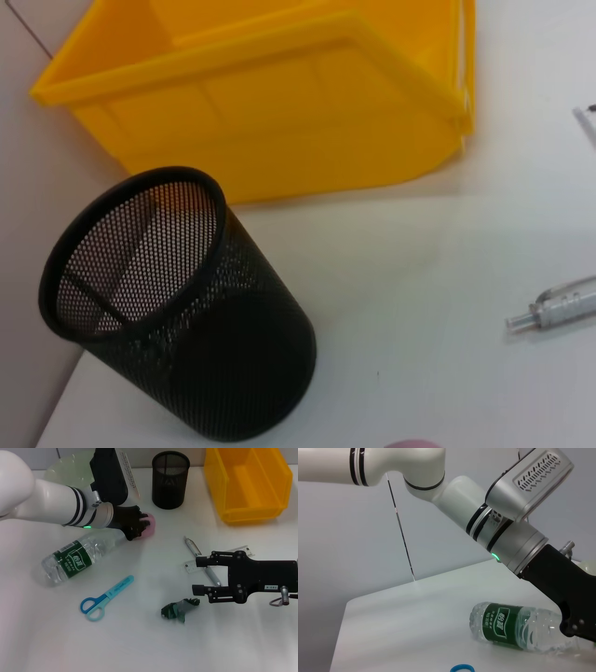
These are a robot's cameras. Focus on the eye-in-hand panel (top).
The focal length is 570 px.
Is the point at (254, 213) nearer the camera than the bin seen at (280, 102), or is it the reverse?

bin seen at (280, 102)

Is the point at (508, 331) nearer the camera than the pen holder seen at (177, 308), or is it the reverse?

pen holder seen at (177, 308)

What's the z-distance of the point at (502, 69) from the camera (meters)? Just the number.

0.361

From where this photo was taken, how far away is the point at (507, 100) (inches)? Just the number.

13.5

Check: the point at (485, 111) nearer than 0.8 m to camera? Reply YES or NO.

YES

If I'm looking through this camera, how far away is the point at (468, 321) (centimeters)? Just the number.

26.2

